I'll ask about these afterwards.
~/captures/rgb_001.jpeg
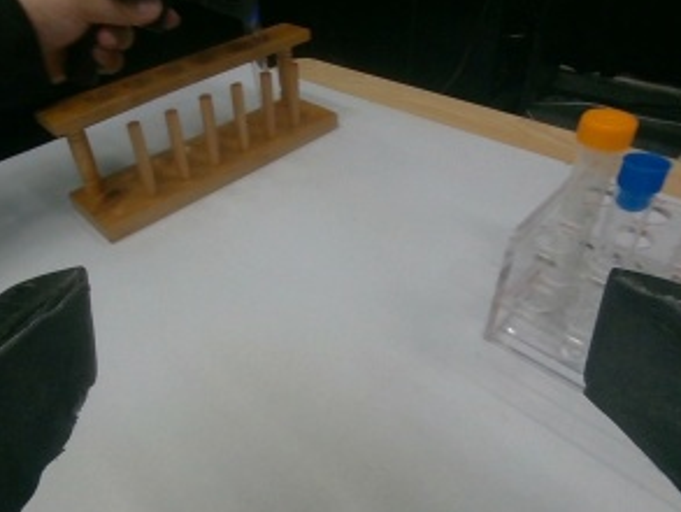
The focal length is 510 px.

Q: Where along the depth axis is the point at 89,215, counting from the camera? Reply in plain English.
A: About 36.1 centimetres from the camera.
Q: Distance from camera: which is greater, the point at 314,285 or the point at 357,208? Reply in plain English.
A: Farther: the point at 357,208
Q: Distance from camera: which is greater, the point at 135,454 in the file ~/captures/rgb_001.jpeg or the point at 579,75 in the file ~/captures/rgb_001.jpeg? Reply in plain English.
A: It's the point at 579,75 in the file ~/captures/rgb_001.jpeg.
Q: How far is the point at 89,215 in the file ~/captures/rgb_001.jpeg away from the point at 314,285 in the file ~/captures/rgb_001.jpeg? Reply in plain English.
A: Around 18.2 centimetres.
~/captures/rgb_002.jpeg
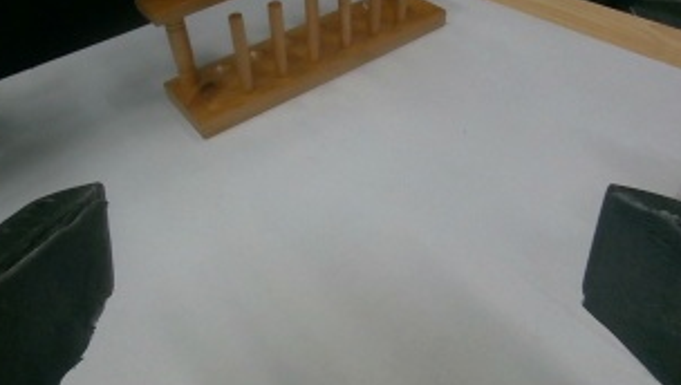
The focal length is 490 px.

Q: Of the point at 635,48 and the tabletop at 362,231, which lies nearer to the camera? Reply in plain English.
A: It's the tabletop at 362,231.
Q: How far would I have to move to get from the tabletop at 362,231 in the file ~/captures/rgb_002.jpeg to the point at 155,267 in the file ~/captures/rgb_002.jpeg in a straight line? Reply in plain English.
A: Looks like 11.7 centimetres.
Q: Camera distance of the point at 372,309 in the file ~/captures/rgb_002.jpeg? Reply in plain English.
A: Its depth is about 24.5 centimetres.
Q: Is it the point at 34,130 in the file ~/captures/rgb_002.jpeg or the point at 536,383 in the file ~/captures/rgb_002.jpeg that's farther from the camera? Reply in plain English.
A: My answer is the point at 34,130 in the file ~/captures/rgb_002.jpeg.
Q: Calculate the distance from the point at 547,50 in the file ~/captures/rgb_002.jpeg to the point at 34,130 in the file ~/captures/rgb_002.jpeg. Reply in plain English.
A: They're about 40.8 centimetres apart.
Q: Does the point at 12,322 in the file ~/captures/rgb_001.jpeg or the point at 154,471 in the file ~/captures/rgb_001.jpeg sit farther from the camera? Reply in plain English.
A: Looks like the point at 154,471 in the file ~/captures/rgb_001.jpeg.
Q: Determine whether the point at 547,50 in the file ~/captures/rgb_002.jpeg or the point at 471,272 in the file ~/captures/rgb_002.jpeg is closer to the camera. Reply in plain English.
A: Closer: the point at 471,272 in the file ~/captures/rgb_002.jpeg
